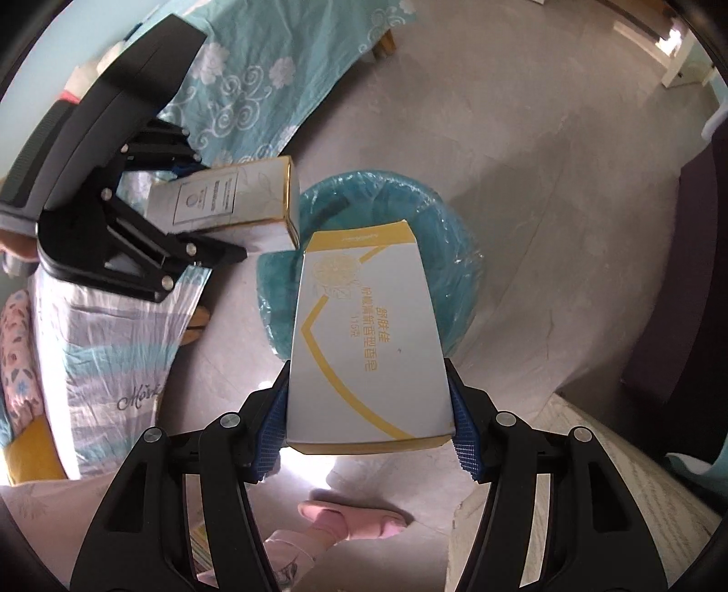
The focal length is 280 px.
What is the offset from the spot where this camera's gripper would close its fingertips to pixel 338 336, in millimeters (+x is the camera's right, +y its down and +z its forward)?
(-13, -21, -19)

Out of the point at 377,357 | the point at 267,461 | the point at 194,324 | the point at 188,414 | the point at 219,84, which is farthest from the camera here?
the point at 188,414

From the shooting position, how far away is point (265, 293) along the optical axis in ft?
0.982

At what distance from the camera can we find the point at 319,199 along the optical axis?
1.001 feet

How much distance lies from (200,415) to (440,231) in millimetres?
793

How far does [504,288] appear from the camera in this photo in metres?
0.478

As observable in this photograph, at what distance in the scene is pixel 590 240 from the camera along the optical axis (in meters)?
0.428

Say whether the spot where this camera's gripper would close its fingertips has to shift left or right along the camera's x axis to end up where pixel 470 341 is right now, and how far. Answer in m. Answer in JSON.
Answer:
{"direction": "right", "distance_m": 0.189}

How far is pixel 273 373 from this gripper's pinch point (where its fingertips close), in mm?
530

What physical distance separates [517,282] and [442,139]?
1.101 feet

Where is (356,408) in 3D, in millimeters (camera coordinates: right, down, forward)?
(-4, 38, 92)

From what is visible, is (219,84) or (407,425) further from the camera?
(219,84)

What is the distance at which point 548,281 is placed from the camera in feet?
1.489

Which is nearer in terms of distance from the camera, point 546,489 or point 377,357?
point 377,357

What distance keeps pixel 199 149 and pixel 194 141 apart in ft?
0.066

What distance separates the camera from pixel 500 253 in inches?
19.00

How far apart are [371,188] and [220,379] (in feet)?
2.008

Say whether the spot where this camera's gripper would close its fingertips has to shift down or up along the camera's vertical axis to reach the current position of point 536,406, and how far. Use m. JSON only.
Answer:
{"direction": "down", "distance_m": 0.175}

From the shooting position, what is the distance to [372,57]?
564 mm

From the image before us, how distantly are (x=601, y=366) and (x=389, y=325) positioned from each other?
564mm

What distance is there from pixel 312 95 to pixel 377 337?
1.866 ft

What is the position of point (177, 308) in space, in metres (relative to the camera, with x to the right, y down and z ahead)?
(-0.396, 0.022, 0.488)

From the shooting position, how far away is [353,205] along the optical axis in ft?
1.095

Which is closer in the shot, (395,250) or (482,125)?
(395,250)

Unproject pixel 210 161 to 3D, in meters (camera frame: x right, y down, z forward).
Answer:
(-0.267, -0.233, 0.382)

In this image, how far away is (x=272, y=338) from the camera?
0.962ft

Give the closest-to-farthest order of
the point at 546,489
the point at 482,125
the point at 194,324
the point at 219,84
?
the point at 546,489 → the point at 219,84 → the point at 482,125 → the point at 194,324
